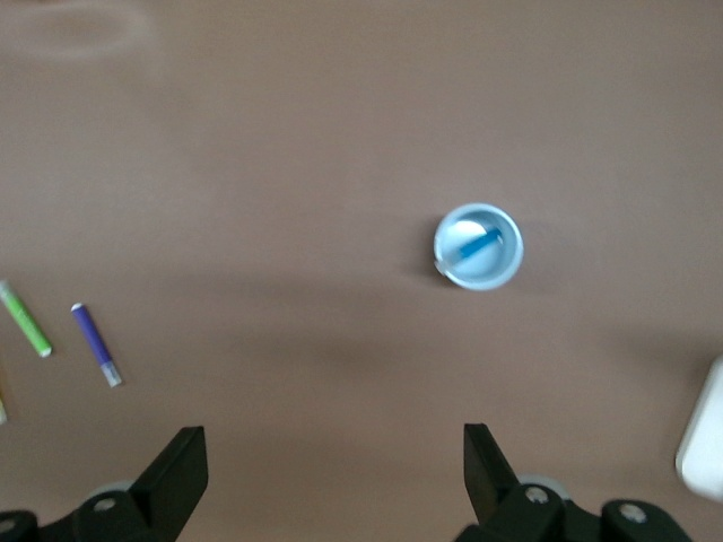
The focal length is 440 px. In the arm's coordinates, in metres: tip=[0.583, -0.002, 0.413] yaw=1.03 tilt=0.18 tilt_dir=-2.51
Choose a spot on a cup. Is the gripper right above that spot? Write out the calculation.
Cup: pixel (508, 261)
Spot straight below the gripper: (405, 303)
Error right in the image ≈ 0.118 m
Error up in the image ≈ 0.056 m
Image right, in the arm's axes = (cos(yaw), sin(yaw)) = (cos(1.03), sin(1.03)) = (0.515, 0.857)
Image up, in the arm's axes = (-sin(yaw), cos(yaw)) = (-0.857, 0.515)
Move = error right * image right + error up * image up = 0.118 * (0.515, 0.857) + 0.056 * (-0.857, 0.515) = (0.013, 0.130) m
New position = tip + move = (0.583, -0.002) + (0.013, 0.130) = (0.596, 0.128) m
Length of the move = sqrt(0.013^2 + 0.130^2) = 0.131 m
Lined up (within 0.02 m)? 0.131 >= 0.02, so no
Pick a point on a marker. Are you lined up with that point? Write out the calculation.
Marker: pixel (479, 242)
Spot straight below the gripper: (405, 303)
Error right in the image ≈ 0.092 m
Error up in the image ≈ 0.078 m
Image right, in the arm's axes = (cos(yaw), sin(yaw)) = (cos(1.03), sin(1.03)) = (0.515, 0.857)
Image up, in the arm's axes = (-sin(yaw), cos(yaw)) = (-0.857, 0.515)
Move = error right * image right + error up * image up = 0.092 * (0.515, 0.857) + 0.078 * (-0.857, 0.515) = (-0.019, 0.119) m
New position = tip + move = (0.583, -0.002) + (-0.019, 0.119) = (0.564, 0.117) m
Length of the move = sqrt((-0.019)^2 + 0.119^2) = 0.121 m
Lined up (within 0.02 m)? 0.121 >= 0.02, so no
